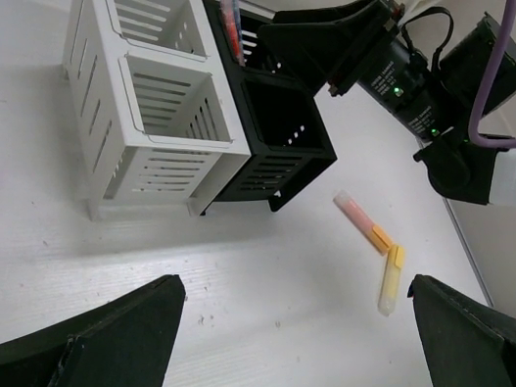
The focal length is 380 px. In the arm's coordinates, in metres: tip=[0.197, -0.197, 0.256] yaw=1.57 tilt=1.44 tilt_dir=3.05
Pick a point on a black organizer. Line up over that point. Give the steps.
Black organizer: at (282, 121)
Where the gripper would land: (140, 380)
Offset right in the image ≈ 0.081 m
Offset up in the image ≈ 0.284 m
Image right, in the arm's axes = (cos(yaw), sin(yaw)) = (cos(1.57), sin(1.57)) = (0.001, 1.000)
Image up, in the arm's axes = (-sin(yaw), cos(yaw)) = (-1.000, 0.001)
Move = offset right × image right + offset up × image up = 0.081 × (0.001, 1.000) + 0.284 × (-1.000, 0.001) = (-0.284, 0.081) m
Target = tip + move = (0.197, -0.197) + (-0.284, 0.081) = (-0.087, -0.116) m
Length of the move = √((-0.284)² + 0.081²) = 0.295 m
Lined up to begin with (within 0.02 m)? 0.295 ≥ 0.02, so no
